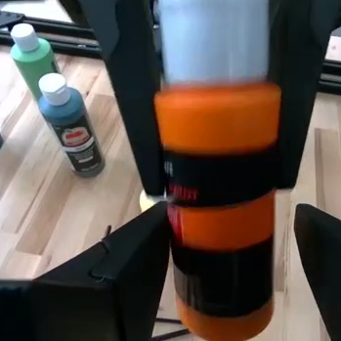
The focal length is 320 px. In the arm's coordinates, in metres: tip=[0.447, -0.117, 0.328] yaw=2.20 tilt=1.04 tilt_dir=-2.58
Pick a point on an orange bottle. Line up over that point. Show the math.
Orange bottle: at (219, 199)
Spot straight below the gripper: (235, 222)
Gap right in the image ≈ -0.010 m
Gap up in the image ≈ -0.012 m (as if seen from straight overhead; perspective puts the point's pixel above the landing spot)
Image right, in the arm's axes = (cos(yaw), sin(yaw)) = (cos(2.20), sin(2.20)) = (-0.589, 0.808)
Image up, in the arm's axes = (-sin(yaw), cos(yaw)) = (-0.808, -0.589)
Move = gap right * image right + gap up * image up = -0.010 * (-0.589, 0.808) + (-0.012) * (-0.808, -0.589) = (0.016, -0.001) m
Target = tip + move = (0.447, -0.117) + (0.016, -0.001) = (0.463, -0.118) m
Distance to move = sqrt(0.016^2 + (-0.001)^2) = 0.016 m
Lined up before the move (within 0.02 m)? 0.016 < 0.02, so yes
